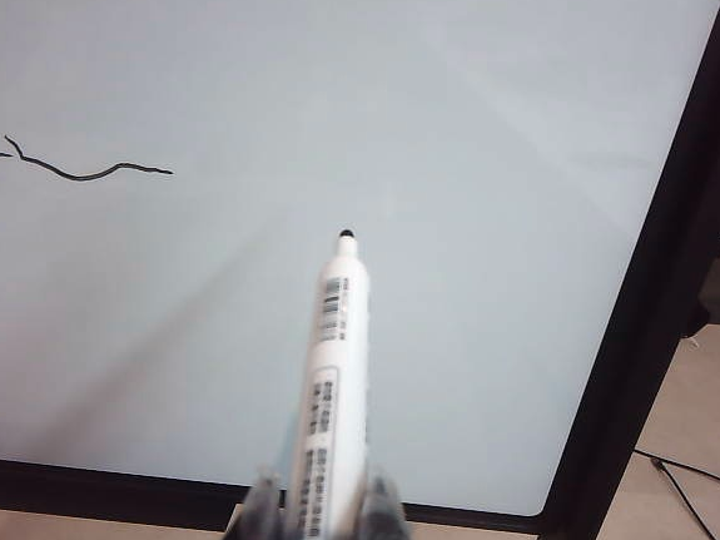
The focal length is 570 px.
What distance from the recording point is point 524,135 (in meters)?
0.291

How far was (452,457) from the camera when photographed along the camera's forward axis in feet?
1.267

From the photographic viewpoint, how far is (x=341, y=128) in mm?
295

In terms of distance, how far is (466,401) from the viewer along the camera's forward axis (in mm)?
365

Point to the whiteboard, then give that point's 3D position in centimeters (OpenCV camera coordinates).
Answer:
(343, 84), at (-0.8, -9.3, 28.6)

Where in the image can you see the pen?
(332,386)

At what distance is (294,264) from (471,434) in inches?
6.47

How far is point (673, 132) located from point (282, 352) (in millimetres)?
250

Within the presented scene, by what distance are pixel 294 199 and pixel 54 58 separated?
5.37 inches

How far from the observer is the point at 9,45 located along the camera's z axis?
0.287m

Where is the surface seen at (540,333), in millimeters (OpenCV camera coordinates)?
(109, 38, 340)

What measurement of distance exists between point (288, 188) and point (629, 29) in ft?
0.606

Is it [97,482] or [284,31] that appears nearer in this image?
[284,31]

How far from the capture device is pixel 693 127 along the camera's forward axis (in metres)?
0.282

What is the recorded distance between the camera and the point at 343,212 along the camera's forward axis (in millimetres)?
315

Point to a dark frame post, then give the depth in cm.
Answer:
(668, 259), 30.4 cm

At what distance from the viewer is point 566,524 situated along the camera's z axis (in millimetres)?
408

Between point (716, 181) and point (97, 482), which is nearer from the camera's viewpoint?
point (716, 181)

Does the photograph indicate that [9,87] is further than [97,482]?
No

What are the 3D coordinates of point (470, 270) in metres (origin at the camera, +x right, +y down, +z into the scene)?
(0.063, 0.000, 0.325)
